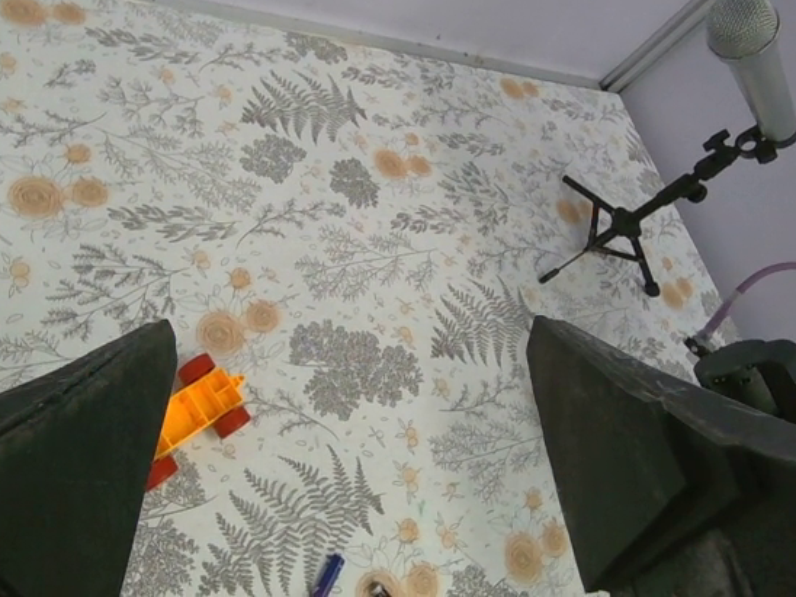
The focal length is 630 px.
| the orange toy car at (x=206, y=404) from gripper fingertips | 342 mm |
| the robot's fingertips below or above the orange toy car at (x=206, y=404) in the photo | above |
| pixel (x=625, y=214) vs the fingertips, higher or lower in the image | higher |
